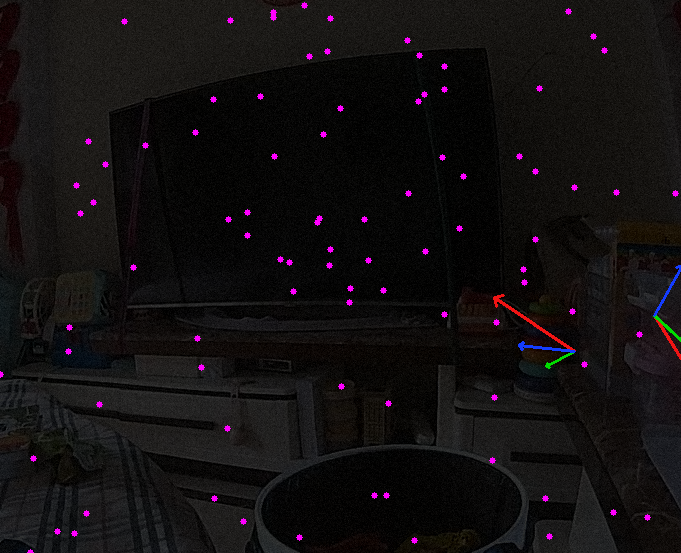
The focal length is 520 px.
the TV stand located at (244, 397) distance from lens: 4.5 ft
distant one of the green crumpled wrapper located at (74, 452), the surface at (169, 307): The surface at (169, 307)
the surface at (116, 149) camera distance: 5.3 ft
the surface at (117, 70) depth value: 6.1 ft
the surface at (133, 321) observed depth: 5.5 ft
